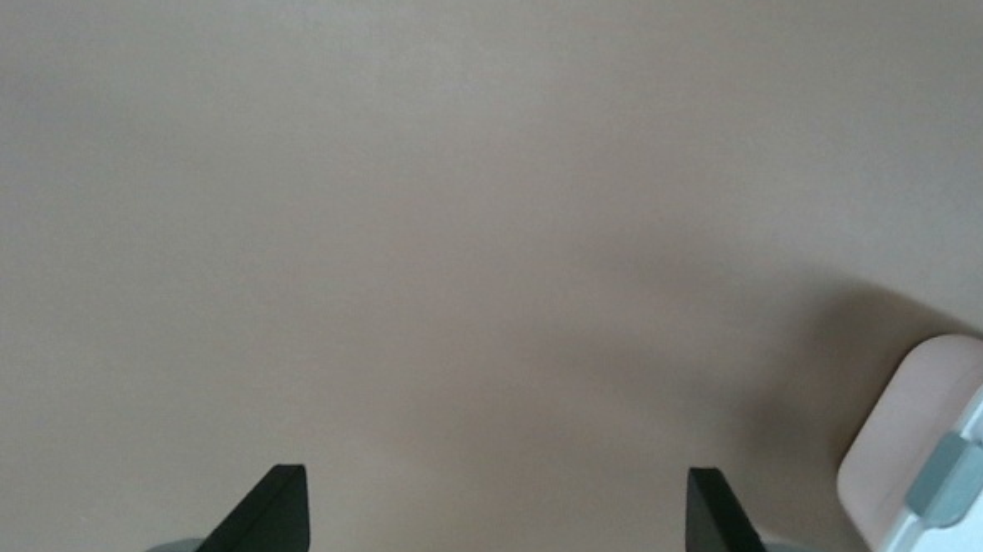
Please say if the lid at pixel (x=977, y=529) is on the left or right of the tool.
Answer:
Right.
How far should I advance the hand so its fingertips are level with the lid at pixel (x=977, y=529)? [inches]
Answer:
Approx. 10.8 in.
